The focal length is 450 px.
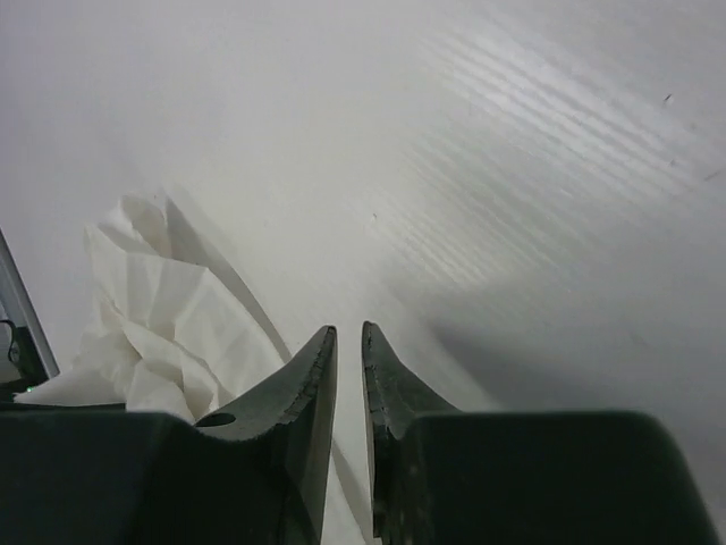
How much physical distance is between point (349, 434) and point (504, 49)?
16.1 cm

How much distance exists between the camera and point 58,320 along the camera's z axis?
1.601 ft

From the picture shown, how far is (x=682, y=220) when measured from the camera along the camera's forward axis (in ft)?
0.36

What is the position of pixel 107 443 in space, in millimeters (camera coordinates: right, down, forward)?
(-19, 12, 33)

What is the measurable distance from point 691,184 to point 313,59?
5.73 inches

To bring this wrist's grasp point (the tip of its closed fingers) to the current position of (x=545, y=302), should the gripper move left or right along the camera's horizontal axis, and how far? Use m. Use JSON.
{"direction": "right", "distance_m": 0.060}

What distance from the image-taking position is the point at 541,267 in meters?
0.14

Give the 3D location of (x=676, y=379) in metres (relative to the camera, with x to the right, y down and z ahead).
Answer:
(0.081, 0.027, 0.116)

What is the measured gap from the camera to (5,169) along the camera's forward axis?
21.95 inches

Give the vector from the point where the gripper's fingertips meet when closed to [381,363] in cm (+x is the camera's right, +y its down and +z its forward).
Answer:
(0.9, 0.1, -4.4)

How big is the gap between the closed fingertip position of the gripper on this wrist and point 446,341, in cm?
3.6

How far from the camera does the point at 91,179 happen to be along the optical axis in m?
0.37

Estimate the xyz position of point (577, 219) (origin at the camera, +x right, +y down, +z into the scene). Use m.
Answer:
(0.061, -0.016, 0.127)

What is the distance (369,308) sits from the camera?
7.20 inches

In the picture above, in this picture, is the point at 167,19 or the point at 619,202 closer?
the point at 619,202

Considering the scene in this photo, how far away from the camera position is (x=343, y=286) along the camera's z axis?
0.628 feet

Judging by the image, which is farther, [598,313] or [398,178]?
[398,178]

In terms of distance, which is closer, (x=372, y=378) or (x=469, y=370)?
(x=372, y=378)

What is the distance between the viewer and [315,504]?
0.10 metres

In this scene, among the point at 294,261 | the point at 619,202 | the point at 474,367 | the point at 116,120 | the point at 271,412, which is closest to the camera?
the point at 271,412

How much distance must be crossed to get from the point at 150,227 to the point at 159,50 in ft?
0.35

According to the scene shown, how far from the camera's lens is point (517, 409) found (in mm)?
146

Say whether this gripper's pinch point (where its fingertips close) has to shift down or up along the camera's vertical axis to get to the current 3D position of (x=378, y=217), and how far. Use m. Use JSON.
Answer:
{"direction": "up", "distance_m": 0.042}

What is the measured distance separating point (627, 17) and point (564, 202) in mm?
49

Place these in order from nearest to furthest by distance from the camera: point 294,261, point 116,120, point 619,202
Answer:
1. point 619,202
2. point 294,261
3. point 116,120

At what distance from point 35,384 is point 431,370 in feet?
1.89

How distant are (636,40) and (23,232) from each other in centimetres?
64.5
